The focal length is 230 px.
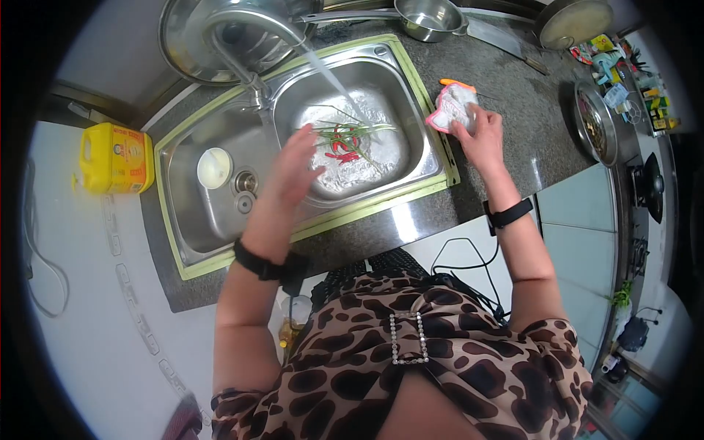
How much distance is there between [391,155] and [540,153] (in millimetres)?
433

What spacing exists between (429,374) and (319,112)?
2.123 feet

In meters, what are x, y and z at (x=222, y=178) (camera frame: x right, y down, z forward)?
(-0.460, -0.143, 0.601)

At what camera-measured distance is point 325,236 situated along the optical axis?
1.553ft

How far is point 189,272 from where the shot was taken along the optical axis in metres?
0.461

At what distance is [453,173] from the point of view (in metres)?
0.461

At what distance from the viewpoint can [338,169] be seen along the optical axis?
0.609 m

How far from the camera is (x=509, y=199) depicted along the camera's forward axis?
0.306 meters

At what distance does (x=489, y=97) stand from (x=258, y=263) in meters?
0.615

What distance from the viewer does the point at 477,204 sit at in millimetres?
473

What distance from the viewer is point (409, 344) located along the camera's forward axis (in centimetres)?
18.5

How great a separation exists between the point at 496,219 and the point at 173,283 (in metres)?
0.823

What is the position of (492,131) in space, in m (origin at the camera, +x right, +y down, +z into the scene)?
(0.221, -0.162, 0.329)

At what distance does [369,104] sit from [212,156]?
519mm

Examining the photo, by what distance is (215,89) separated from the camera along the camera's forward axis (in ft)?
1.414

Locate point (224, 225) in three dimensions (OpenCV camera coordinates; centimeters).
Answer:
(-46.0, 0.7, 62.4)

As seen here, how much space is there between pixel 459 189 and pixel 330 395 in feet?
1.493

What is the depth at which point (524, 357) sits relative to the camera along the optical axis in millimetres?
137
